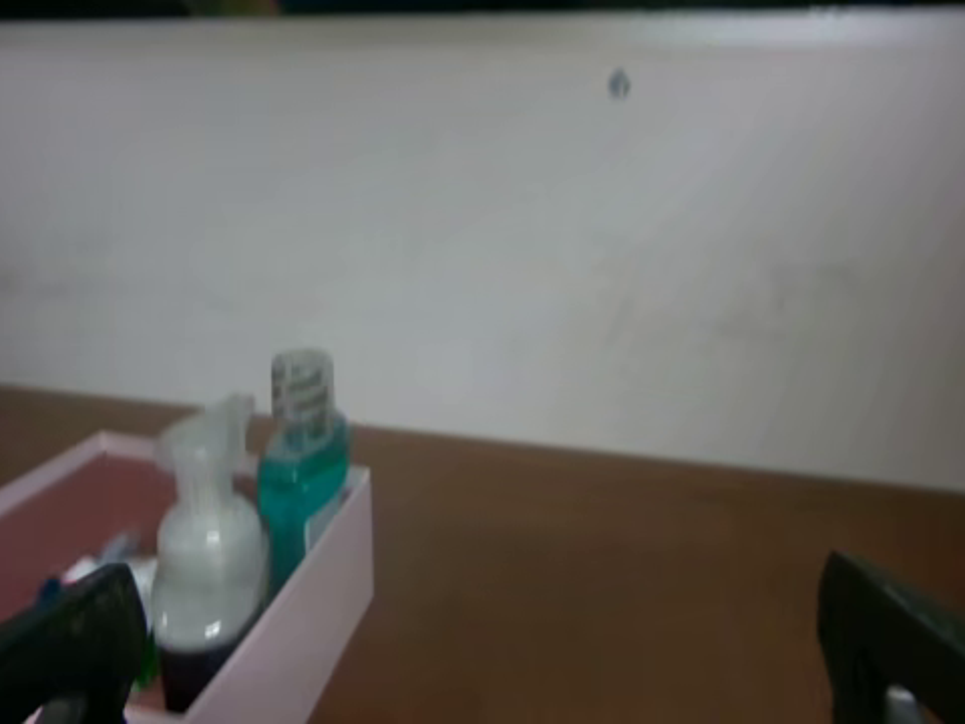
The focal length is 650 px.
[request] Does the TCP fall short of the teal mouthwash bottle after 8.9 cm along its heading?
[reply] yes
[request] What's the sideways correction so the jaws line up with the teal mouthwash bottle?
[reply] 7.7 cm left
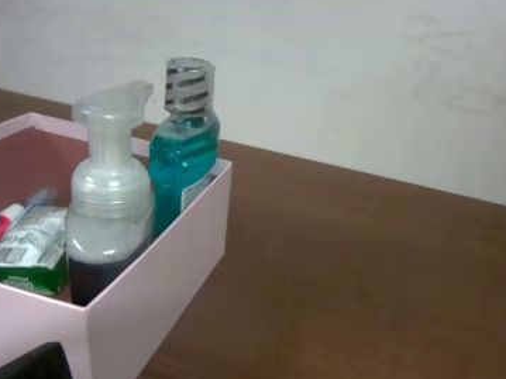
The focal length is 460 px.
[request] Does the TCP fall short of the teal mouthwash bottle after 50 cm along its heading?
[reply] no
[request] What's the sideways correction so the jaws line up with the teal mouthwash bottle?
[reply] 7.0 cm left
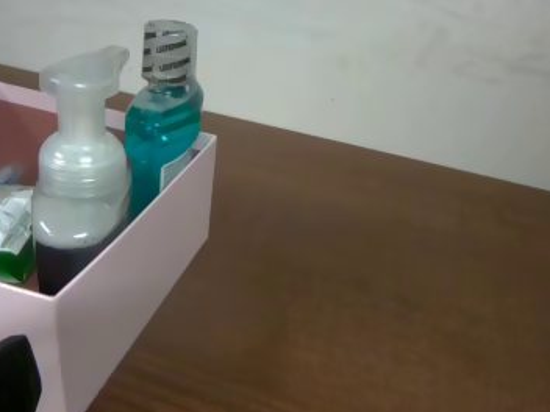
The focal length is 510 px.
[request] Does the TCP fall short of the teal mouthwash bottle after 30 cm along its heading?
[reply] no
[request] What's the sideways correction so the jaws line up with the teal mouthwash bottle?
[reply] 7.0 cm left
